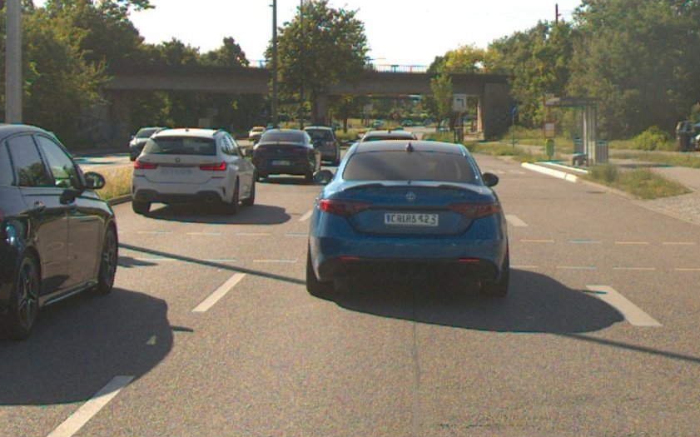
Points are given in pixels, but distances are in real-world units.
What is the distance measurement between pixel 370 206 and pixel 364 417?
4194mm

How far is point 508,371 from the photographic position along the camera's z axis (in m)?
8.67

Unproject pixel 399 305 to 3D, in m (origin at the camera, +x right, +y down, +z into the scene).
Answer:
(0.45, 0.74, 12.14)

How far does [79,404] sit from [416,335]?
134 inches

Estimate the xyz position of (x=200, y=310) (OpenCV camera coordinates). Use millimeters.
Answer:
(-1279, 745, 11718)

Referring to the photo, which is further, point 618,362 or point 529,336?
point 529,336

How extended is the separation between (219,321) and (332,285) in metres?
1.09

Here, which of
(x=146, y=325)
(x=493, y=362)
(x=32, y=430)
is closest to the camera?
(x=32, y=430)

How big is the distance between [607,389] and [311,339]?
8.66 feet

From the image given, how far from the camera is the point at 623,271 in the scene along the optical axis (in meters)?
15.3

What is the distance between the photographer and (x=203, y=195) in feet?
74.2

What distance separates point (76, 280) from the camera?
1257 centimetres

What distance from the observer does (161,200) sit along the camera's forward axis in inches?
889

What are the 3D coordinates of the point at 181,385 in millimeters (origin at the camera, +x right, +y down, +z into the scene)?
(-1007, 958, 8270)

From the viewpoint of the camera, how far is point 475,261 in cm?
1138

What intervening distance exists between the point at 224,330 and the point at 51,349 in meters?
1.47

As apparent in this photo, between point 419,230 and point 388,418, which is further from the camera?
point 419,230

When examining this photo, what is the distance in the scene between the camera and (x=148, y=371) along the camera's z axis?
879cm

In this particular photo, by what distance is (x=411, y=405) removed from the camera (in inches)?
300

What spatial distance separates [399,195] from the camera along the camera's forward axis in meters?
11.4

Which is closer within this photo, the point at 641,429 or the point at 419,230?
the point at 641,429

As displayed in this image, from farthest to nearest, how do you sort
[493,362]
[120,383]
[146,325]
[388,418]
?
1. [146,325]
2. [493,362]
3. [120,383]
4. [388,418]

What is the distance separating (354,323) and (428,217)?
3.72ft
